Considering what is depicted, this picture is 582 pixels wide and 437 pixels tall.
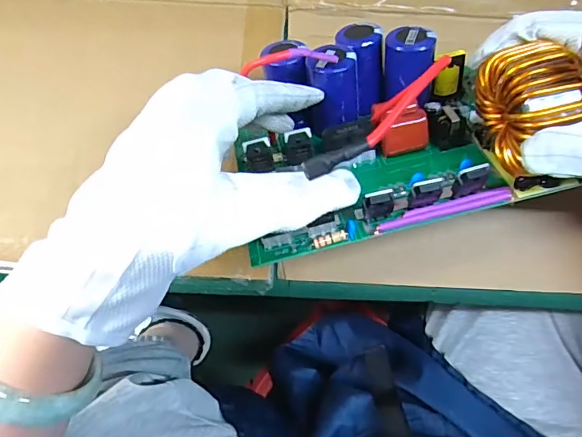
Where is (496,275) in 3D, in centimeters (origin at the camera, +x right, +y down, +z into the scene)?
(14.5, 4.0, 31.8)

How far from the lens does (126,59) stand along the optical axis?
0.35 m

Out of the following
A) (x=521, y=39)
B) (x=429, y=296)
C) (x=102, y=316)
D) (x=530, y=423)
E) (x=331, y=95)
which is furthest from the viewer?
(x=530, y=423)

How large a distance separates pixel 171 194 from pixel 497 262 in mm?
233

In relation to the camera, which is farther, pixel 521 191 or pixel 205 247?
pixel 521 191

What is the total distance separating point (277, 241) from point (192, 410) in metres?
0.24

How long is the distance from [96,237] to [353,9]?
25.0cm

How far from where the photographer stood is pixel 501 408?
1.381ft

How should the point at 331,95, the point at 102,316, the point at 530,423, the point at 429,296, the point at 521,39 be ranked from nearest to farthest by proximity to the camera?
the point at 102,316 → the point at 521,39 → the point at 331,95 → the point at 429,296 → the point at 530,423

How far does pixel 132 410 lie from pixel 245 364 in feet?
2.29

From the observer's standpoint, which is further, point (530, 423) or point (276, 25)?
point (530, 423)

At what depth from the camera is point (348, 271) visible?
1.071 feet

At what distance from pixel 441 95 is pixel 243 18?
0.16 meters

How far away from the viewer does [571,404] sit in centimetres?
40.3

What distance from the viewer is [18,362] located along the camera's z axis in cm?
19.5

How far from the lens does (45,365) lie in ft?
0.66

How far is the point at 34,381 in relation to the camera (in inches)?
7.90

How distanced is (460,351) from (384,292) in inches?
6.38

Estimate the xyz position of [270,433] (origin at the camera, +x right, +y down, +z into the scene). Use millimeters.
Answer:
(-19, 201, 432)

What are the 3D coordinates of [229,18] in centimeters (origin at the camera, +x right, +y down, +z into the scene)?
(-4.5, -14.8, 34.4)

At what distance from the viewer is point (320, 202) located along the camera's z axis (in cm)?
21.7

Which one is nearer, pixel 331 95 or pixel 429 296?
pixel 331 95

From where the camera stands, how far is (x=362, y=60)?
280 millimetres
